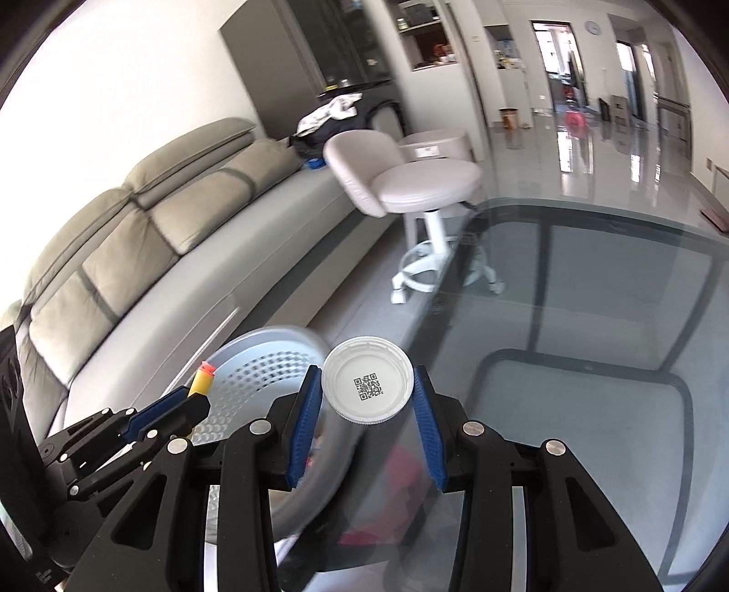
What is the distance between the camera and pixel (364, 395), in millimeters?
119
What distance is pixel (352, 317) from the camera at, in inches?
38.9
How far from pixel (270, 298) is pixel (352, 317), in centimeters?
35.7
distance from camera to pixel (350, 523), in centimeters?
17.1
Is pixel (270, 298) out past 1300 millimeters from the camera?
no
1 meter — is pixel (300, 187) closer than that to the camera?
yes
